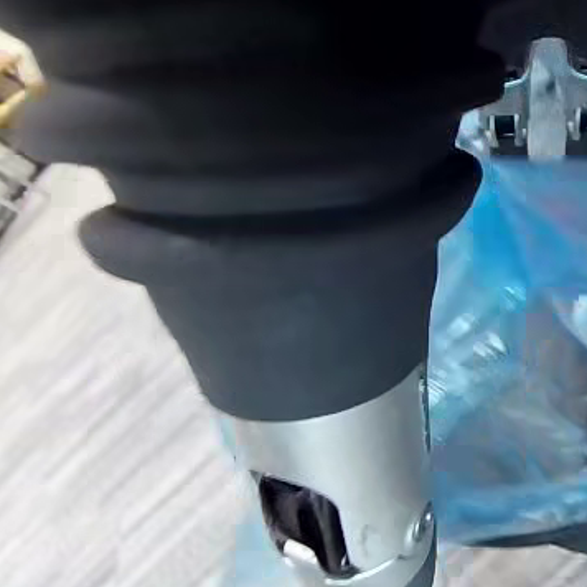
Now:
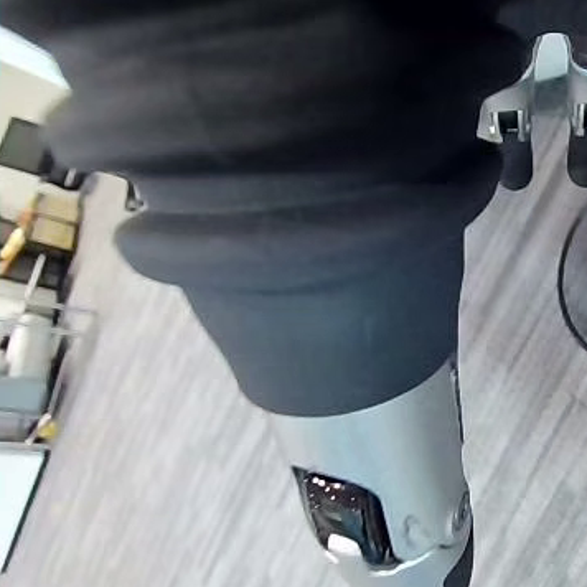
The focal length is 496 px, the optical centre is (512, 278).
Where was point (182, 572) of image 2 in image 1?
out of view
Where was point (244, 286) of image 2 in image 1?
on the gripper
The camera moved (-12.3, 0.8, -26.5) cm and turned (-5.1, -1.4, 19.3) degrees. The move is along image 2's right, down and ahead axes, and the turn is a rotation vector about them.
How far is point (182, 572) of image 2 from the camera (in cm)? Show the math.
Match in image 1: out of view, so can't triangulate
Depth by eye ≈ 148.2 cm
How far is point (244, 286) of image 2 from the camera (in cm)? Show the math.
Match in image 1: it moves with the camera, so can't triangulate
Depth by eye ≈ 7.6 cm
